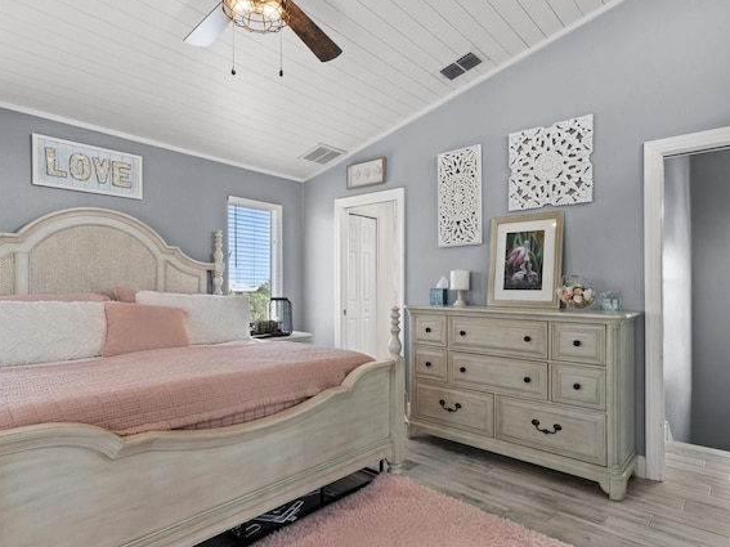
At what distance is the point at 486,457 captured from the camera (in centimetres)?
299

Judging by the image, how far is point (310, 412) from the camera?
216 centimetres

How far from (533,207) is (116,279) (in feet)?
10.4

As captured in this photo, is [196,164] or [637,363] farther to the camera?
[196,164]

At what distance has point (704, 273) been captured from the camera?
3910 mm

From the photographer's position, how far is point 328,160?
14.9 feet

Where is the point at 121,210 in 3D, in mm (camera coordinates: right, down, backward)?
(-1925, -499, -3606)

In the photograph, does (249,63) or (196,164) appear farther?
(196,164)

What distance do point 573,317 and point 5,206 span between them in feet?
12.2

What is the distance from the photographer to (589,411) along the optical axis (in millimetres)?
2515

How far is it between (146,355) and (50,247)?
4.52ft

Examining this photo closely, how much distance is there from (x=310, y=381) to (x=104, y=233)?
7.40ft

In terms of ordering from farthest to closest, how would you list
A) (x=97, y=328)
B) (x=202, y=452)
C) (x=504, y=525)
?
(x=97, y=328), (x=504, y=525), (x=202, y=452)

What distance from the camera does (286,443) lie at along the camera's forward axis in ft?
6.80

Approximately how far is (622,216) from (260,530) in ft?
9.02

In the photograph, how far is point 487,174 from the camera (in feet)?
11.3

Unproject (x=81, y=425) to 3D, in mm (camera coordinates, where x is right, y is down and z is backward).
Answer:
(-906, 487, -1452)

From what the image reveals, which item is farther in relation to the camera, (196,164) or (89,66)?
(196,164)

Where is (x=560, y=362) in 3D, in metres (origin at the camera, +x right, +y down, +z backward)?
(1.16, 0.53, -2.61)

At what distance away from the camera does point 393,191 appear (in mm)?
4090

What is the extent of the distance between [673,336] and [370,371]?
2.73 metres

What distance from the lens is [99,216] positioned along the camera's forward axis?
3439 mm

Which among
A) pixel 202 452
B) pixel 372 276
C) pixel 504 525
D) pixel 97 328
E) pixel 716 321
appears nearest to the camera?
pixel 202 452
